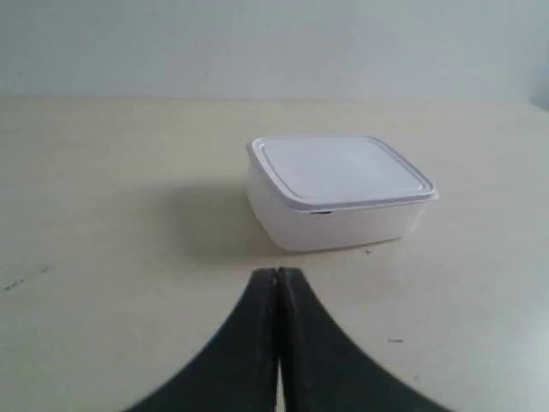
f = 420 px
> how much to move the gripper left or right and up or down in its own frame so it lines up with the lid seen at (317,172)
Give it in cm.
4.4 cm to the right; 6.4 cm down
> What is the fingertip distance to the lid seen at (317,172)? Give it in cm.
~31.6 cm
